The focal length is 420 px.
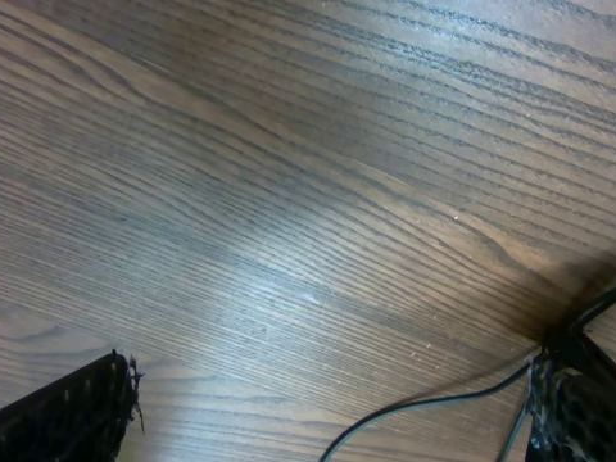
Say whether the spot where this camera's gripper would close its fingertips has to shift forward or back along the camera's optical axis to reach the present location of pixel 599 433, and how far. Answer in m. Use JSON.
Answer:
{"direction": "back", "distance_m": 0.024}

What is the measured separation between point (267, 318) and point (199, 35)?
150 millimetres

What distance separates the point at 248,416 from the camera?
28.4 cm

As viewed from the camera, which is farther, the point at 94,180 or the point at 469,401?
the point at 469,401

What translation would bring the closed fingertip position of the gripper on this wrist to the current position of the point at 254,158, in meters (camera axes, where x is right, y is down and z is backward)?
(-0.030, -0.068, -0.102)

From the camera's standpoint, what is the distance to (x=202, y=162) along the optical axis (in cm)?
19.9

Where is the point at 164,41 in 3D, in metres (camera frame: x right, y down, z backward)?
(-0.058, -0.078, -0.175)

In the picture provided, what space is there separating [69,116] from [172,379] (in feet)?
0.541

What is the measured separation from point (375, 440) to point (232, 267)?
0.561 feet

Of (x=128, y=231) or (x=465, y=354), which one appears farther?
(x=465, y=354)

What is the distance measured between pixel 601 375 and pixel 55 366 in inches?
12.27

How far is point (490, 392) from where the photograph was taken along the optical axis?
0.267 metres

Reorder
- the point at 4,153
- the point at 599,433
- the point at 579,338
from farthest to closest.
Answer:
1. the point at 579,338
2. the point at 4,153
3. the point at 599,433

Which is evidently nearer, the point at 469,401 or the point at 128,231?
the point at 128,231

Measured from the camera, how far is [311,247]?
0.719ft

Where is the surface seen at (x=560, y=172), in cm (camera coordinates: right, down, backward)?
(12.3, -2.9, -19.4)

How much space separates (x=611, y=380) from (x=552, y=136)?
12.7 cm

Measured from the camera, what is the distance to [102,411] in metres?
0.088

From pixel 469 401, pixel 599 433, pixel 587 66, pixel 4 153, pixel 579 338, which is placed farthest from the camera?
pixel 469 401

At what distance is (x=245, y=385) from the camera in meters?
0.269

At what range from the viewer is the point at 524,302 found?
0.232 m

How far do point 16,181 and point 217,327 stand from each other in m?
0.124

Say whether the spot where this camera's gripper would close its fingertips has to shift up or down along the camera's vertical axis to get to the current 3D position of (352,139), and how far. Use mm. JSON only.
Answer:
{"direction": "up", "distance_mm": 76}

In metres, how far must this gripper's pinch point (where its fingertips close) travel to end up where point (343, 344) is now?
0.160

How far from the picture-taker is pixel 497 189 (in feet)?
0.655

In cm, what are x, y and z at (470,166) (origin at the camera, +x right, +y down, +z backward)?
(7.8, -3.1, -19.5)

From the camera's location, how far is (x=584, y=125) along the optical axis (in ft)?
0.600
